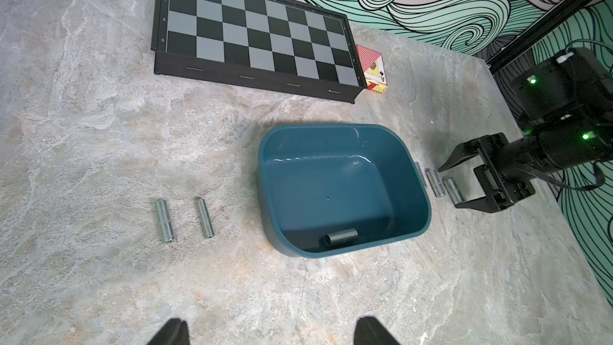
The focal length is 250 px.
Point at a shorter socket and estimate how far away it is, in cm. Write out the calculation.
Location: (204, 215)
Edge pixels: (199, 197), (210, 237)
Size in the image = √((210 - 199)² + (237 - 197)²) = 41 px
Physical size ≈ 4.8 cm
Distance from the camera = focal length · physical size / size in the image = 250 · 4.8 / 41 = 29.3 cm
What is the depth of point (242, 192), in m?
0.341
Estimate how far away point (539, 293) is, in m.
0.441
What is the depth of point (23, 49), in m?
0.321
